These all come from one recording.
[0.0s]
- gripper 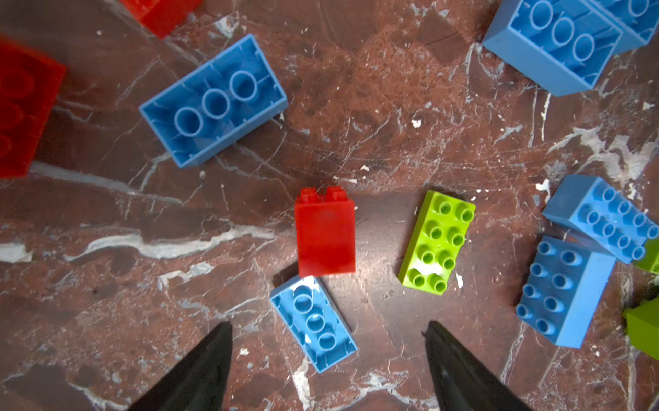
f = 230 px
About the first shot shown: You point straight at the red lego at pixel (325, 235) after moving 0.0 inches left and 0.7 inches up.
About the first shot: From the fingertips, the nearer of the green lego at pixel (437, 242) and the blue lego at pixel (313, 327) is the blue lego.
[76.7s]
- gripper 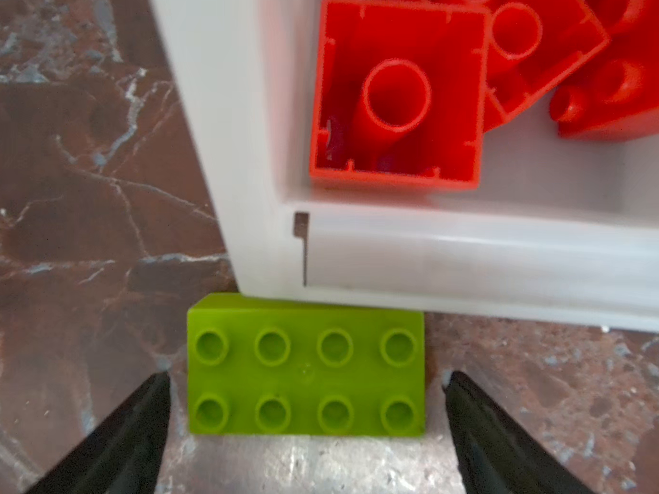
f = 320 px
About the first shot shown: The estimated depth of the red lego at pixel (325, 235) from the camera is 4.9 inches.
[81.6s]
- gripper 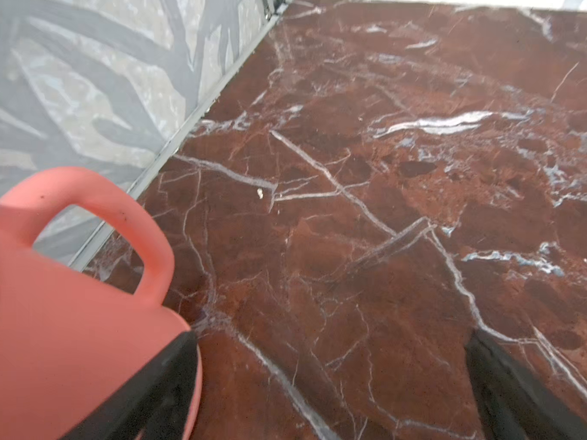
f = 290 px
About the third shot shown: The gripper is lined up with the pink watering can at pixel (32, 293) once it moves 3.4 inches left and 0.9 inches up.
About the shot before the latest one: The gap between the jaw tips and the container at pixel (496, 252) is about 2.6 inches.
